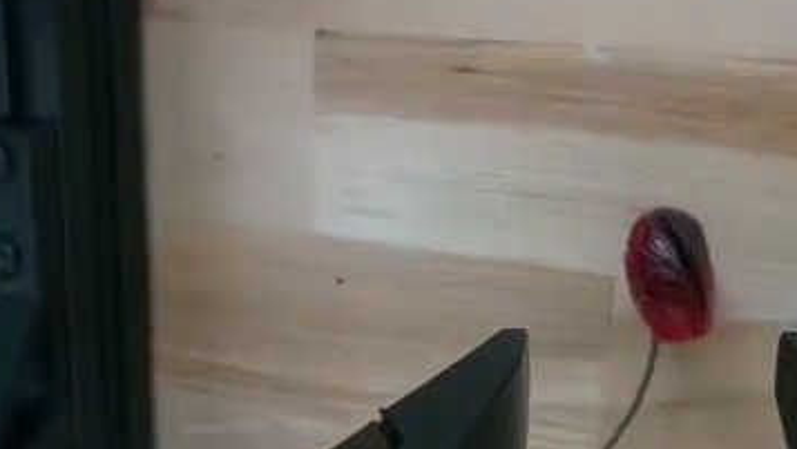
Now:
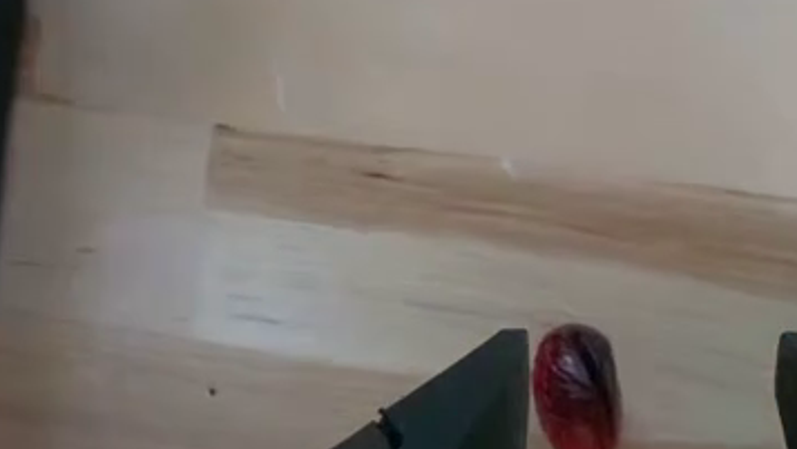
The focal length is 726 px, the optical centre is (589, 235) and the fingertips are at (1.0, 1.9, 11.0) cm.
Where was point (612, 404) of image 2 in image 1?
[704, 287]
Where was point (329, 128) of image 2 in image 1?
[421, 25]
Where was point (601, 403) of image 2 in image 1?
[693, 286]
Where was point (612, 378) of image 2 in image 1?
[705, 261]
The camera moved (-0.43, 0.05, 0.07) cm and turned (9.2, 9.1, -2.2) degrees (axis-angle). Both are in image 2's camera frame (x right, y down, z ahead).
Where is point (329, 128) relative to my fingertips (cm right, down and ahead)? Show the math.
Same point in image 1: (421, 25)
Lens distortion: small
Without the rotation = (421, 25) rotated by (-9.2, -9.1, 2.2) degrees = (308, 131)
Parallax in x = 308 - 329 = -21 px
Pixels from centre = 308 - 589 = -281 px
Depth = (focal length * move right - pixels from centre * move ahead) / parallax = (726 * (-0.43) - (-281) * 0.07) / (-21) = (-312.18 - (-19.67)) / (-21) = -292.51 / (-21) = 13.9 cm
Right of the camera = (x - centre x) * depth / focal length = (329 - 589) * 13.9 / 726 = -5.0 cm
Down from the camera = (y - centre y) * depth / focal length = (128 - 235) * 13.9 / 726 = -2.0 cm
From the fingertips = (right, down, depth) - fingertips = (-5.0, -2.0, 13.9) - (1.0, 1.9, 11.0) = (-6.0, -3.9, 2.9) cm
Between the fingers? no
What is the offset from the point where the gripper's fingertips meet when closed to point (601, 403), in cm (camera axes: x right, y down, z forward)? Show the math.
Same point in image 1: (693, 286)
Lens distortion: small
Without the rotation = (693, 286) rotated by (-9.2, -9.1, 2.2) degrees = (574, 406)
Parallax in x = 574 - 601 = -27 px
Pixels from centre = 574 - 589 = -15 px
Depth = (focal length * move right - pixels from centre * move ahead) / parallax = (726 * (-0.43) - (-15) * 0.07) / (-27) = (-312.18 - (-1.05)) / (-27) = -311.13 / (-27) = 11.5 cm
Right of the camera = (x - centre x) * depth / focal length = (601 - 589) * 11.5 / 726 = 0.2 cm
Down from the camera = (y - centre y) * depth / focal length = (403 - 235) * 11.5 / 726 = 2.7 cm
From the fingertips = (right, down, depth) - fingertips = (0.2, 2.7, 11.5) - (1.0, 1.9, 11.0) = (-0.8, 0.8, 0.5) cm
Between the fingers? yes
